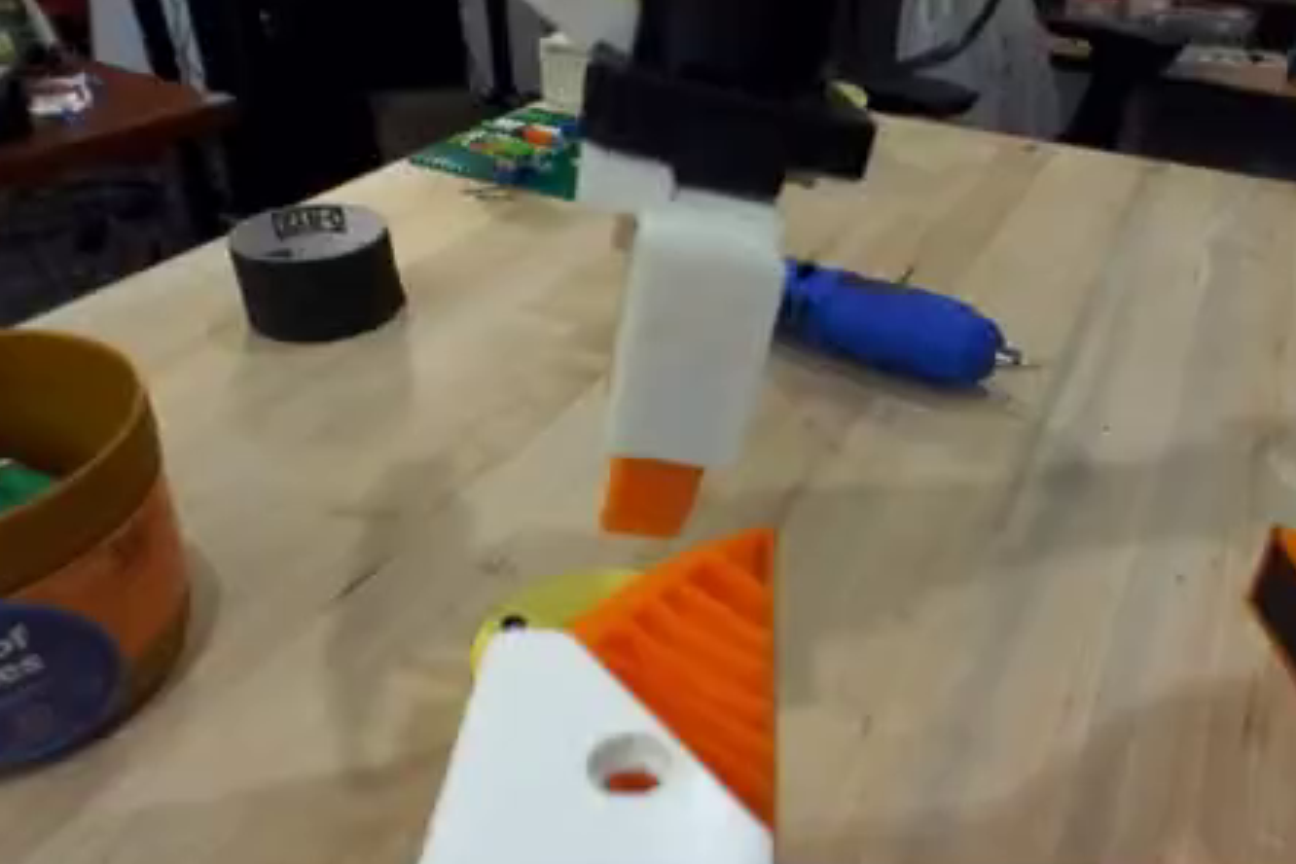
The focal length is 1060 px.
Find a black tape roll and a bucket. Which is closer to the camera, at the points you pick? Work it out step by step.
Black tape roll: at (316, 270), depth: about 57.1 cm
Bucket: at (1, 596), depth: about 30.5 cm
Depths: 30.5 < 57.1
Answer: bucket
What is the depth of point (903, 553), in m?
0.457
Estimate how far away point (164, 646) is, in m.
0.373
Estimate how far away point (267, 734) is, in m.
0.364
